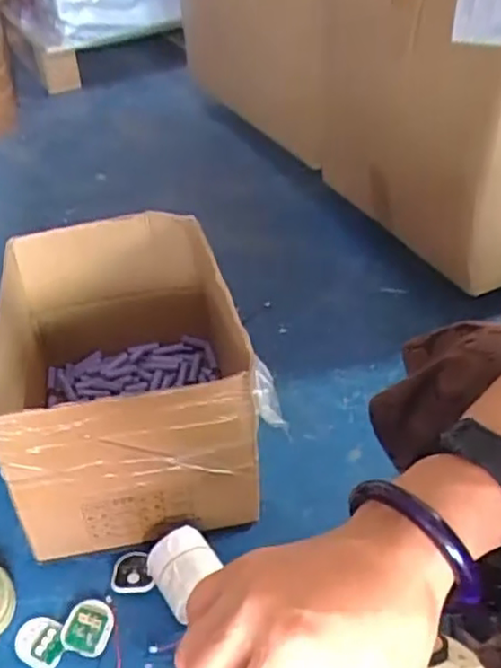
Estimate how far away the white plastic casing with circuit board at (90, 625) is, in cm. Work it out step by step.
Edge pixels: (99, 599), (78, 655)
Physical span ≈ 6.6 cm
Apparent span = √((99 - 78)² + (655 - 599)²) = 60 px
Focal length ≈ 660 px
Distance from the camera = focal length · physical span / apparent span = 660 · 6.6 / 60 = 72.6 cm
